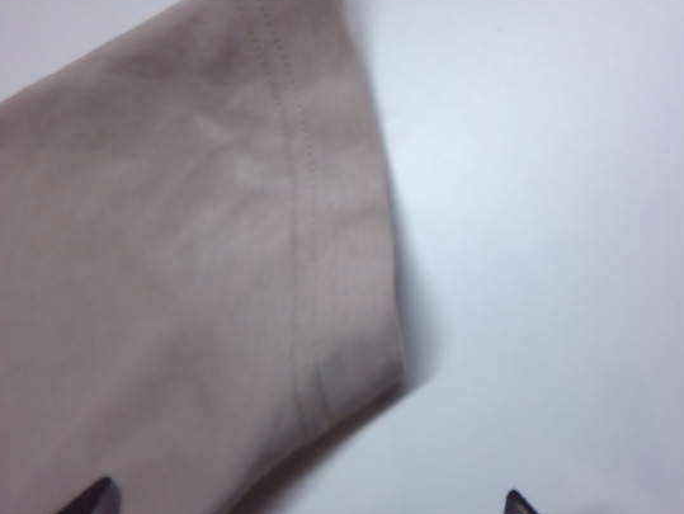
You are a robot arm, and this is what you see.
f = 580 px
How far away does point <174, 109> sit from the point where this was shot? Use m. 0.185 m.
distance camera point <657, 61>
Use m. 0.121 m.
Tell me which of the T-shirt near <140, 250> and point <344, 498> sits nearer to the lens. Point <344, 498>.
